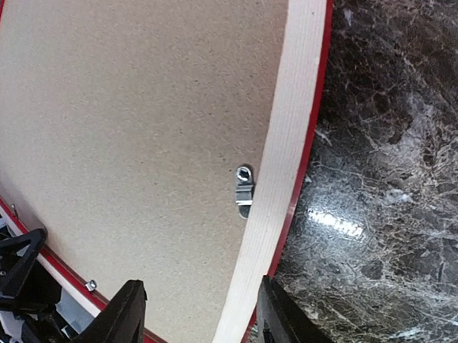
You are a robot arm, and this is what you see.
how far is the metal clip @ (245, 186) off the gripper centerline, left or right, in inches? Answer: right by 1.0 in
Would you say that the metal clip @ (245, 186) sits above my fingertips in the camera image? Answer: yes
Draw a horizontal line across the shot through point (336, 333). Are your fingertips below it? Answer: no
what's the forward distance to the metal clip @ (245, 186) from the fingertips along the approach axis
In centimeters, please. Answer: around 6.8 cm
